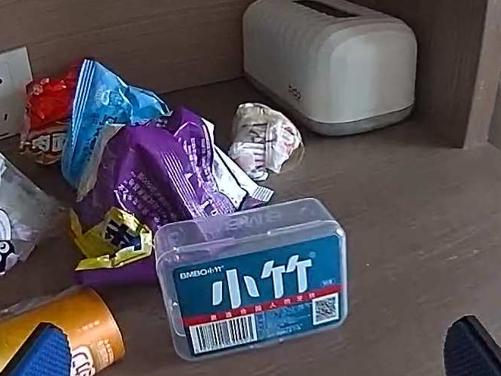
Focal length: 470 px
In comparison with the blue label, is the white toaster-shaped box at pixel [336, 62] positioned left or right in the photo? Right.
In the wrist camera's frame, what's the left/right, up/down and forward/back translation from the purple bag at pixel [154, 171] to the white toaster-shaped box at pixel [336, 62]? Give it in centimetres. 11.2 cm right, 9.0 cm up and 10.4 cm forward.
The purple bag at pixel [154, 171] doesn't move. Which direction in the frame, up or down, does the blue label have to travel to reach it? Up.
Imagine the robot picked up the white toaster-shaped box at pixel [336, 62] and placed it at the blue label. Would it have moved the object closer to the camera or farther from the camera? Closer.
